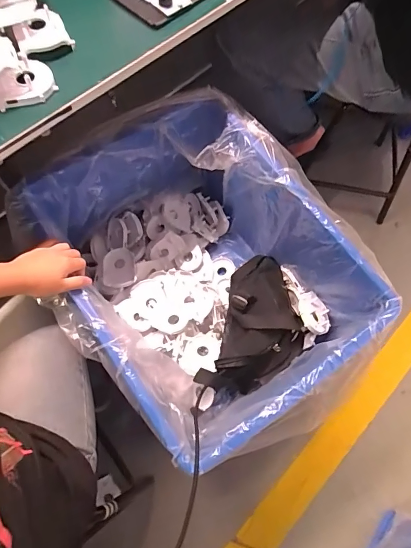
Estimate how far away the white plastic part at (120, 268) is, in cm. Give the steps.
Opposite edges: (119, 248), (119, 289)
Real span ≈ 8.6 cm
Span in the image = 289 - 248 = 41 px
Focal length ≈ 370 px
Distance from the camera = focal length × real span / span in the image = 370 × 8.6 / 41 = 77.6 cm
